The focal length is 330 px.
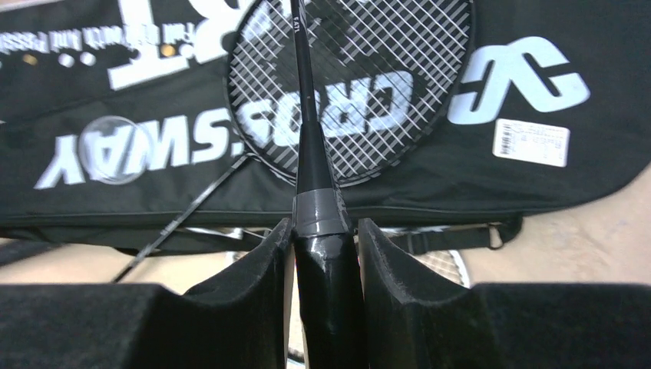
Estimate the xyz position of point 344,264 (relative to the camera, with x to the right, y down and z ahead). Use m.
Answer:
(0.004, 0.027, 0.121)

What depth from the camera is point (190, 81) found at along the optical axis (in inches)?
12.88

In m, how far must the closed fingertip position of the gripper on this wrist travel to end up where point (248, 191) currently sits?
0.187

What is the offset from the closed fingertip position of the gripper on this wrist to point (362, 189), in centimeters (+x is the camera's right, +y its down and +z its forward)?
(3.0, -1.6, 15.3)

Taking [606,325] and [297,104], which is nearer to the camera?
[606,325]

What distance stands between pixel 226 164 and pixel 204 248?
87 mm

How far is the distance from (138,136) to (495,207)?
34.5cm

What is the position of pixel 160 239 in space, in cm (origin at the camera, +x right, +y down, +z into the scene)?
(-16.7, 4.8, 32.4)

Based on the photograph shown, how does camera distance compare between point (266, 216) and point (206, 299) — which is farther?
point (266, 216)

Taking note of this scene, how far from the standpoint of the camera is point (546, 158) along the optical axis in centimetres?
28.7

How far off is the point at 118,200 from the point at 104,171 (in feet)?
0.107

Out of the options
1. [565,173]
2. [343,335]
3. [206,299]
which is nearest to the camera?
[206,299]

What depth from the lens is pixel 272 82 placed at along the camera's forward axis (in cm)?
31.4

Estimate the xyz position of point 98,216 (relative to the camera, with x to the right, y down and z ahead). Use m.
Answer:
(-0.232, 0.026, 0.328)

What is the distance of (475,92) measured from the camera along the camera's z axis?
29.7 centimetres

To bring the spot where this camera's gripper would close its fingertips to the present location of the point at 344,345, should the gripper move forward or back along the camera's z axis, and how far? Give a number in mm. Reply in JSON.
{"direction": "back", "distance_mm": 36}

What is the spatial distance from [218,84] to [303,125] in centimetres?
22.2

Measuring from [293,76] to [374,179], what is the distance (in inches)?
4.77

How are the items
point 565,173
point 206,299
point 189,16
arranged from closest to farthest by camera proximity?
point 206,299 → point 565,173 → point 189,16

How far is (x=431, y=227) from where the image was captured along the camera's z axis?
307 mm

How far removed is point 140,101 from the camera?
0.330 m

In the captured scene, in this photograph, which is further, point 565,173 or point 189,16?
point 189,16

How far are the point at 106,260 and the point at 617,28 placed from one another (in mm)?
527

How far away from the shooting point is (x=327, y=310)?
0.116 metres

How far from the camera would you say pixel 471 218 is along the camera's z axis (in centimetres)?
29.2

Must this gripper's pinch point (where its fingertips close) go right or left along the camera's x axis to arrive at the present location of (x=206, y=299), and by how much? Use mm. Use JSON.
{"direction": "left", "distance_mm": 23}

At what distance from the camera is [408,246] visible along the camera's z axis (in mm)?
320
